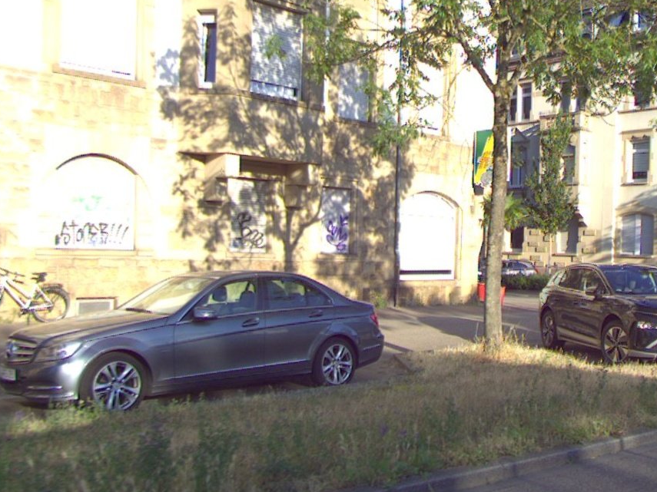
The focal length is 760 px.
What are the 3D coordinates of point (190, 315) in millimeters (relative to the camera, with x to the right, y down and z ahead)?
(-1436, 707, 8215)

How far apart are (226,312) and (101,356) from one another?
142 cm

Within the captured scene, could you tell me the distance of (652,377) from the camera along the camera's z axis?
8453 mm

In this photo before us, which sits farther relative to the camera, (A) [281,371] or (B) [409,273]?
(B) [409,273]

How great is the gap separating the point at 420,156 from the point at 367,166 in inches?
82.0

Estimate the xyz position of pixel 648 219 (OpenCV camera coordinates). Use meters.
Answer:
(15.91, -1.25, 36.64)

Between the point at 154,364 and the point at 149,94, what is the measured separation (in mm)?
10296

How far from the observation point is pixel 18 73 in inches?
603

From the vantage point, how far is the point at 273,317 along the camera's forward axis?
28.8ft

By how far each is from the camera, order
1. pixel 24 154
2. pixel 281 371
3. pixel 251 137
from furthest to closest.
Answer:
pixel 251 137, pixel 24 154, pixel 281 371

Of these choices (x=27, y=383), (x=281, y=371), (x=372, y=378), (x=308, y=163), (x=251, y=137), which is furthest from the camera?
(x=308, y=163)

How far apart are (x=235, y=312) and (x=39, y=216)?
28.2 ft

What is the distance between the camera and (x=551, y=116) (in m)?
39.6

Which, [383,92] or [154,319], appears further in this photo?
[383,92]

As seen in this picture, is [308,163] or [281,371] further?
[308,163]

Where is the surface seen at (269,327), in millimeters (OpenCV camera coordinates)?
(-651, 887, 8735)

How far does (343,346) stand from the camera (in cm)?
942

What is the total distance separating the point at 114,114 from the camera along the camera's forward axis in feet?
54.1

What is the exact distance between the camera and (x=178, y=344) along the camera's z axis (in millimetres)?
8005

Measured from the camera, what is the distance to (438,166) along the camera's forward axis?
2269 centimetres

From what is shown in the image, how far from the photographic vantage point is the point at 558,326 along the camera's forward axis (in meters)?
13.8

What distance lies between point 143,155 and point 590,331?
10079 millimetres

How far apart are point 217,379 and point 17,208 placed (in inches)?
345
